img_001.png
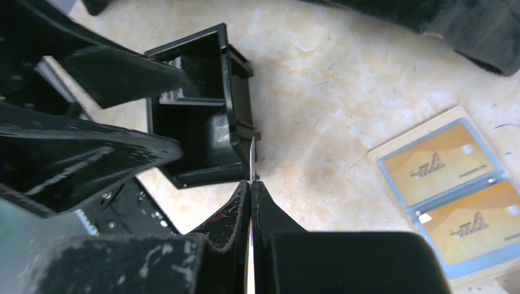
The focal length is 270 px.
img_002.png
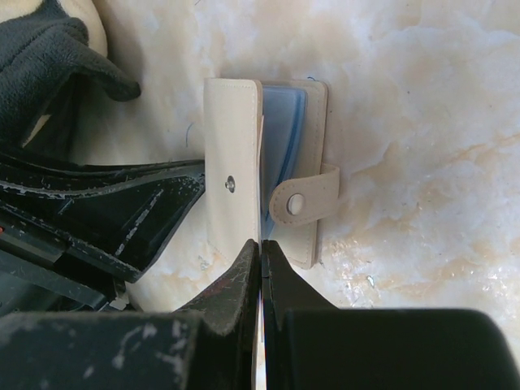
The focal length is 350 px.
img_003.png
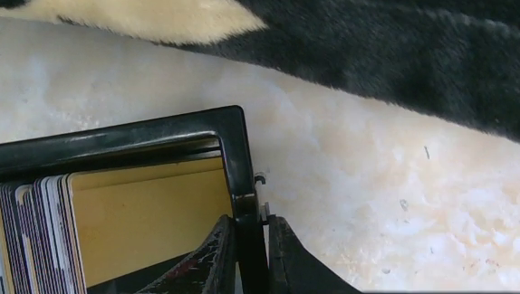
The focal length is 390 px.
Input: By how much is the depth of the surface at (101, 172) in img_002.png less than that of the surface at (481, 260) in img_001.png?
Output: 4.5 centimetres
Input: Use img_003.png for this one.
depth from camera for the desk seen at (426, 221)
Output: 21.4 centimetres
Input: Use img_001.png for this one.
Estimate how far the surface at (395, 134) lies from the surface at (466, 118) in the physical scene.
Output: 6.9 centimetres
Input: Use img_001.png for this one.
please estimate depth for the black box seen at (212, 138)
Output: 37.3 centimetres
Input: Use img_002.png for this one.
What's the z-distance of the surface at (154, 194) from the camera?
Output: 21.8 centimetres
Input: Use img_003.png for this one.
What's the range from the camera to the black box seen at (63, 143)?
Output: 14.0 centimetres
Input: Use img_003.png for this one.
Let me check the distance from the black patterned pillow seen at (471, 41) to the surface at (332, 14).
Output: 3.6 centimetres
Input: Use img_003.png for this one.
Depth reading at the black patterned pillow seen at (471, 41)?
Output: 9.9 centimetres
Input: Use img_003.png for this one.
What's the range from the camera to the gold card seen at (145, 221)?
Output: 15.3 centimetres
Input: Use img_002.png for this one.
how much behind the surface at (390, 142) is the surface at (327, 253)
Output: 3.8 centimetres
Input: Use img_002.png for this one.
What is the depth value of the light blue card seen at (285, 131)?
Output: 17.5 centimetres
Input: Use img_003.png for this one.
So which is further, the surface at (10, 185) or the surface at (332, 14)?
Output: the surface at (10, 185)
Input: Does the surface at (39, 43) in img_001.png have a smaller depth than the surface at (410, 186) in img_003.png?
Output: yep
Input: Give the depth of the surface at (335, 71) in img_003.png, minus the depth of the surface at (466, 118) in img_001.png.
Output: -15.1 centimetres
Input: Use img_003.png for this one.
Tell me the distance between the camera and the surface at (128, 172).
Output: 15.2 centimetres
